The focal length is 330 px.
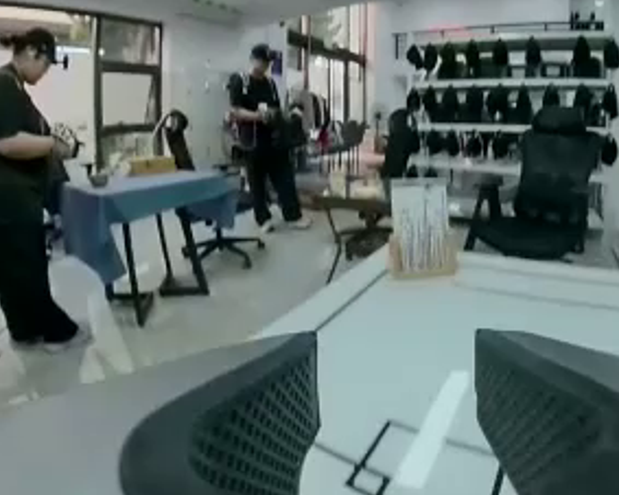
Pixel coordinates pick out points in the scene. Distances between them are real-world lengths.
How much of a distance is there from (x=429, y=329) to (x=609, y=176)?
3226mm

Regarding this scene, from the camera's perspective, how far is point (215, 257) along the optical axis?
2.789 meters

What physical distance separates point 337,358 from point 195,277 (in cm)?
200.2

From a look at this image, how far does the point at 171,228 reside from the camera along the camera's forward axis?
343.0 centimetres

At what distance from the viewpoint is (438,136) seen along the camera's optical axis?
2901 mm

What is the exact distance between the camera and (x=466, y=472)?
0.203m

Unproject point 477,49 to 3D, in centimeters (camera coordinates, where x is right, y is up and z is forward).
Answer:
(148.0, 179.0, 237.5)

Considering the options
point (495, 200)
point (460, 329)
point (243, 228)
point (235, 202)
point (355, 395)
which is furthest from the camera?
point (243, 228)

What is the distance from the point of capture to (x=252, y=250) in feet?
9.475

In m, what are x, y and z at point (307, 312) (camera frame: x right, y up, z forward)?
(-0.004, -0.081, 0.431)

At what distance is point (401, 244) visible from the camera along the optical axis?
483 mm

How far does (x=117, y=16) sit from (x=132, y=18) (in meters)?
0.220

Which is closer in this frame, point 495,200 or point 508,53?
point 495,200

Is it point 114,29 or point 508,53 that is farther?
point 114,29

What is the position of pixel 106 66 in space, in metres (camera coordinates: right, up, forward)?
(-2.770, 2.150, 3.772)

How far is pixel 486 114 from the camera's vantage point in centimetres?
262.4

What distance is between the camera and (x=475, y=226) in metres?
1.716

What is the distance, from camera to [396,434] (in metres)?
0.247

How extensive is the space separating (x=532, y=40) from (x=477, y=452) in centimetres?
314.7

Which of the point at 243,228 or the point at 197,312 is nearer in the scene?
the point at 197,312

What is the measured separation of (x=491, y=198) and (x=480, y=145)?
125.9cm

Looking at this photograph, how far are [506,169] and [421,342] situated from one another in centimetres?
278.0

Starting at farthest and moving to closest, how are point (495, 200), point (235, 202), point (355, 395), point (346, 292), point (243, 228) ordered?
point (243, 228) > point (235, 202) > point (495, 200) > point (346, 292) > point (355, 395)
